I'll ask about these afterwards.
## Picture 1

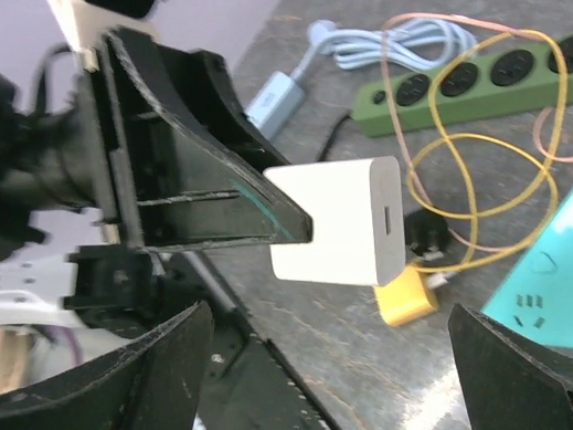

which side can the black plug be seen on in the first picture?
right
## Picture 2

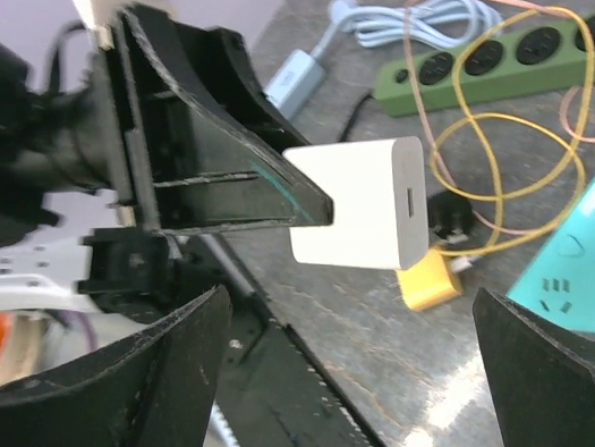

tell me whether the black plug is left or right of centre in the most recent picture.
right
